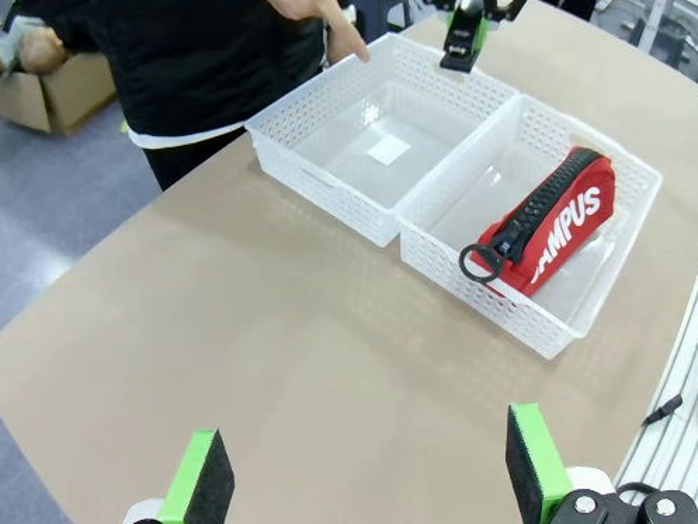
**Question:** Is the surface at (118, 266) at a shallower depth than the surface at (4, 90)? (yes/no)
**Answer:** Yes

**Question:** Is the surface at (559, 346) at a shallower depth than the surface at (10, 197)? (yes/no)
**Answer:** Yes

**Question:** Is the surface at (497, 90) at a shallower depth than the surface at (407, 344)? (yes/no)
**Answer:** No

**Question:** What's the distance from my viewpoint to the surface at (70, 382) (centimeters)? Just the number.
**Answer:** 45.7

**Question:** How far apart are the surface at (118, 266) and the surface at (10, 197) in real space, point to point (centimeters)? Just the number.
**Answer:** 184.4

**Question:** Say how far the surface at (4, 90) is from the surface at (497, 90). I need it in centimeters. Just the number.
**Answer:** 235.6

